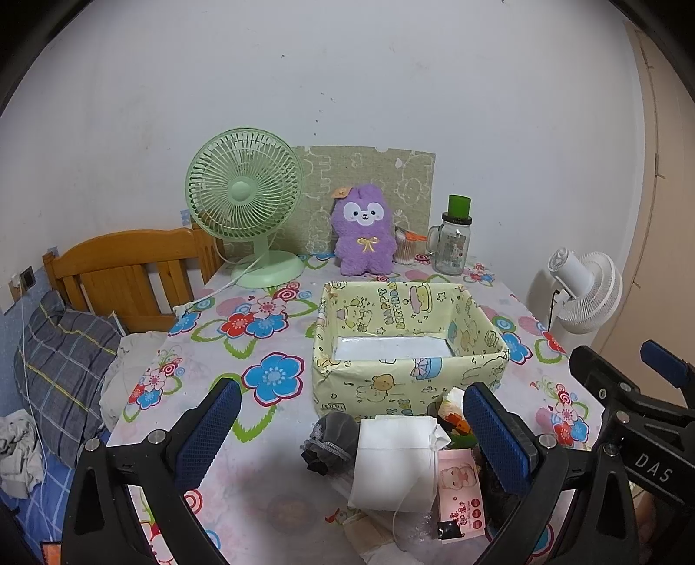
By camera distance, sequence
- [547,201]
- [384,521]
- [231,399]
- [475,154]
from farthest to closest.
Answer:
[547,201]
[475,154]
[384,521]
[231,399]

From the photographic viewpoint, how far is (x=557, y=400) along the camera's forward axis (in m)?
0.278

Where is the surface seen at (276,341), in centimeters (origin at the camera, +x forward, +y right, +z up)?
(39.5, -11.3, -5.8)

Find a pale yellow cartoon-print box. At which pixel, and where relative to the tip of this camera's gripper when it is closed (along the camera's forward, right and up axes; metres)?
(408,378), offset (0.097, 0.051, -0.031)

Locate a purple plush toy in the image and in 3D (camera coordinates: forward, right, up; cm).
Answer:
(365, 234), at (56.3, 3.3, 14.9)

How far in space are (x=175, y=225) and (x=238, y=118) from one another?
34.0 centimetres

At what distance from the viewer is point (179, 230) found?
0.593 metres

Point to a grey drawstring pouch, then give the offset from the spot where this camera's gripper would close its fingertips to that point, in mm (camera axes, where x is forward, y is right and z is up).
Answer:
(328, 439), offset (91, -20, -88)

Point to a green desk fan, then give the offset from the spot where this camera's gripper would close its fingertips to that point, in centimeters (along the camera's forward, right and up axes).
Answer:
(247, 208), offset (28.5, -17.7, 19.9)

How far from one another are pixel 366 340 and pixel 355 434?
172mm

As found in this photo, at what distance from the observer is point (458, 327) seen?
0.344 metres

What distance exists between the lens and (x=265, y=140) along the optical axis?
0.373 meters

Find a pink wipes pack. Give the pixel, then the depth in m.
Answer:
(458, 489), 0.176 m

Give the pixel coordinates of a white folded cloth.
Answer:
[392, 463]

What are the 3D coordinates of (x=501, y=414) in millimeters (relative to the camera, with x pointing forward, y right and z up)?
(78, 54, -39)

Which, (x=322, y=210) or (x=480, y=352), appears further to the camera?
(x=322, y=210)

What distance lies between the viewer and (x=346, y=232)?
57.3 centimetres

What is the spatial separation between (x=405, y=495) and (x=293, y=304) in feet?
1.252

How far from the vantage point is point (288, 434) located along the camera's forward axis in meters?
0.262

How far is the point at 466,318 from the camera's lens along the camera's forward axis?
0.324 meters

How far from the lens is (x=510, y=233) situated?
697 millimetres

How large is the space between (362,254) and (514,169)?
0.531m

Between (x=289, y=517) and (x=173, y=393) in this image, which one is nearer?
(x=289, y=517)
